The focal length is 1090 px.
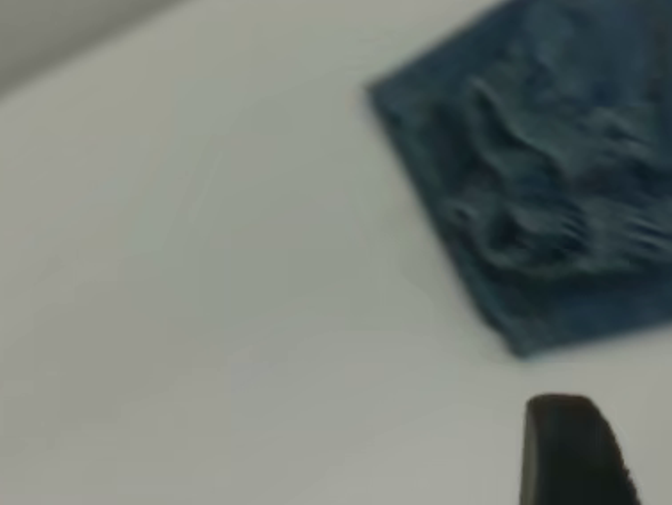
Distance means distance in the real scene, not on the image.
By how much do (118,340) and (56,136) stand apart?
0.499ft

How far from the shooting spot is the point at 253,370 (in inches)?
24.83

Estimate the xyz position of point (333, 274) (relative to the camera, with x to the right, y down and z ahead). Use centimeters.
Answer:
(-0.2, 1.3, 64.8)

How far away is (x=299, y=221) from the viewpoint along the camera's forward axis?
663mm

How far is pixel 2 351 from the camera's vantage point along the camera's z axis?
2.149ft

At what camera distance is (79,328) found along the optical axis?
655 millimetres

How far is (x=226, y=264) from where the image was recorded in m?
0.659

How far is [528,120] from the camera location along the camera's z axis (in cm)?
66.4

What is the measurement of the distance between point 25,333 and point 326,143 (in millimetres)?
215

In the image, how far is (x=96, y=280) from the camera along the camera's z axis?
26.21 inches

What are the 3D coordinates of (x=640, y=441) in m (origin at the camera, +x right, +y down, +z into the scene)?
(0.164, 0.102, 0.588)

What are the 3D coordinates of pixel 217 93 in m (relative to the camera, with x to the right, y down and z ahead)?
(-0.077, -0.104, 0.706)

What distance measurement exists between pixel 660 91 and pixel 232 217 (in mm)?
266

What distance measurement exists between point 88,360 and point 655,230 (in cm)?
33.4

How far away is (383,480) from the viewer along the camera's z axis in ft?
1.956

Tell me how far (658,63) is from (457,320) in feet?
0.633

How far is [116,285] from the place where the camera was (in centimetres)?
66.3

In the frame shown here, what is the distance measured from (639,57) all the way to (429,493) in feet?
0.926
